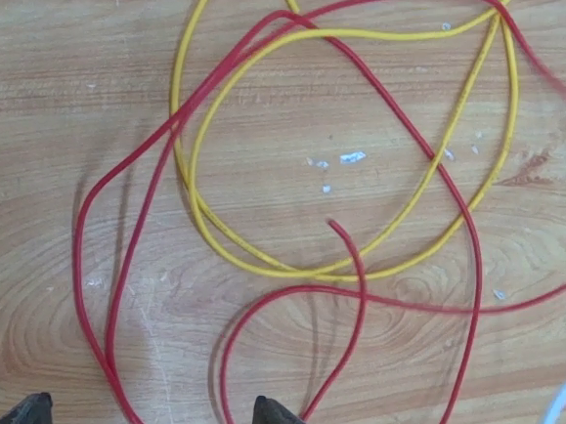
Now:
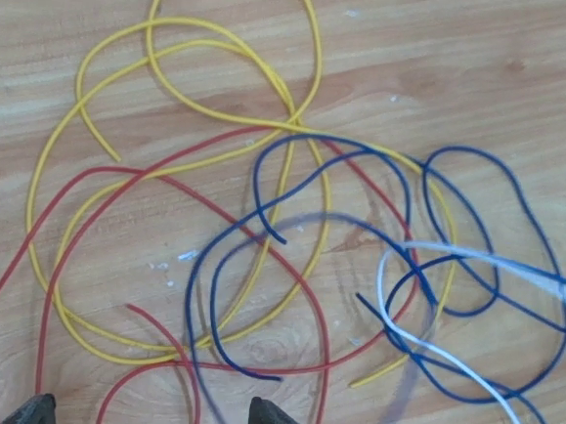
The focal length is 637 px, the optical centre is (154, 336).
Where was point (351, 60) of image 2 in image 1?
out of view
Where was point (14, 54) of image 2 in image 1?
out of view
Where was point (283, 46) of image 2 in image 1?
out of view
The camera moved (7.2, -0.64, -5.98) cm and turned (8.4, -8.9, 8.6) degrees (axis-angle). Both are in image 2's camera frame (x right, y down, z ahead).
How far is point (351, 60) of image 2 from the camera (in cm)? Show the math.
In image 1: out of view, so can't triangulate
Depth ≈ 26.9 cm
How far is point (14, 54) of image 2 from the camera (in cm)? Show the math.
In image 1: out of view, so can't triangulate
Depth ≈ 24.4 cm
